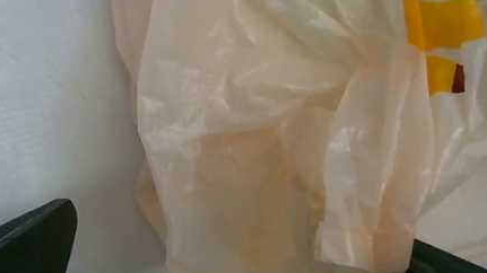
Q1. how far to the thin plastic bag near (258, 108) from the fingertips
No need to be exact.
A1. 4 centimeters.

